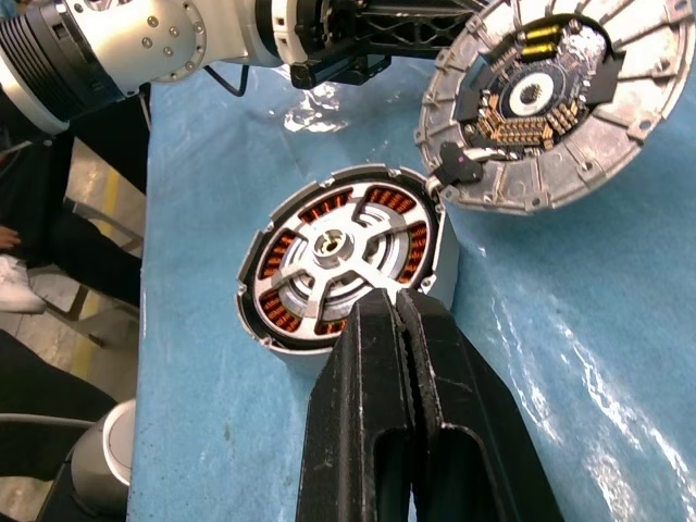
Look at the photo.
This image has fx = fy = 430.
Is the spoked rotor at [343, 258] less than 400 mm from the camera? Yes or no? yes
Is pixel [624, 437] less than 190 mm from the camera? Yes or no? yes
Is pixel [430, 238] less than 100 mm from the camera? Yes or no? no
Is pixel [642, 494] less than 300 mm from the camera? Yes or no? yes
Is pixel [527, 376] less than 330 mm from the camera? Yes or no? yes
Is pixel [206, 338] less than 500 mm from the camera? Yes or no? yes
